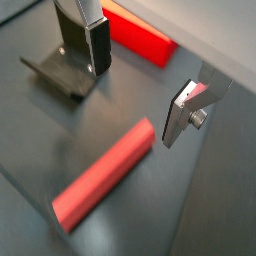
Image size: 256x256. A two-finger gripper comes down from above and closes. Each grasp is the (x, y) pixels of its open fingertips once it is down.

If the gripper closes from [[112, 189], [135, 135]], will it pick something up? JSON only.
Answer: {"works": false, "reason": "too_narrow"}

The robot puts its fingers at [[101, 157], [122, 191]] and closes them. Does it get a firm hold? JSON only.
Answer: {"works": true}

